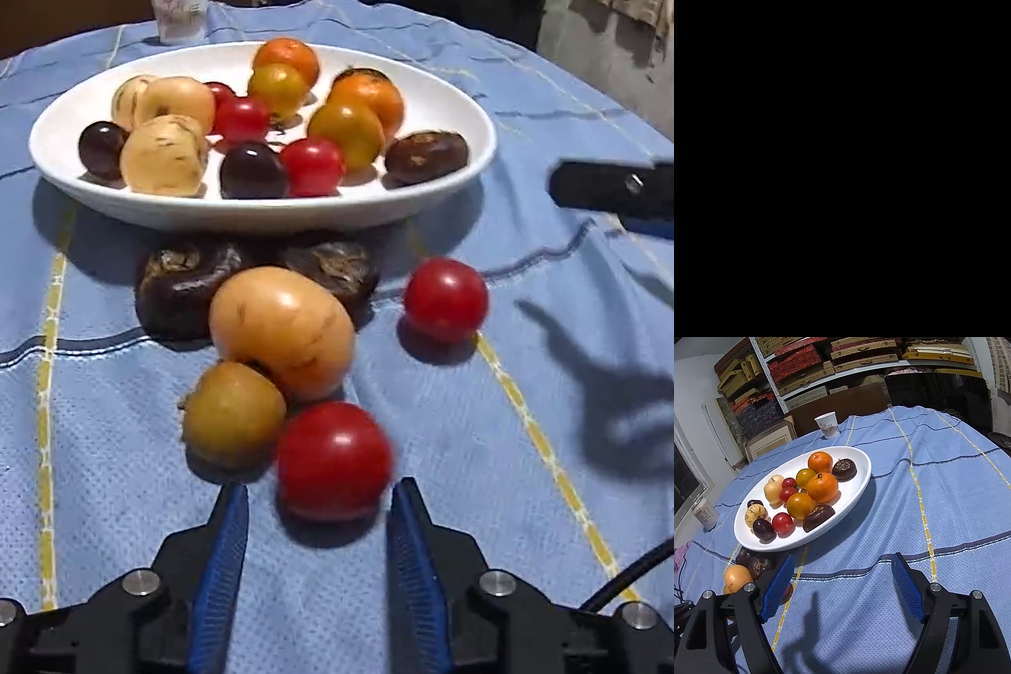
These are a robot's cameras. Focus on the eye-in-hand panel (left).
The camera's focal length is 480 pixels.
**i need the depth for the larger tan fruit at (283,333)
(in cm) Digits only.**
12.4

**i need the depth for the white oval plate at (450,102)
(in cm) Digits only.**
26.5

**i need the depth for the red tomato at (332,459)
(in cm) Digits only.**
11.3

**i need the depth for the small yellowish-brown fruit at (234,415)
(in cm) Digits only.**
12.3

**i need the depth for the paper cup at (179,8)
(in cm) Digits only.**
40.2

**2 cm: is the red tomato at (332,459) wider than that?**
yes

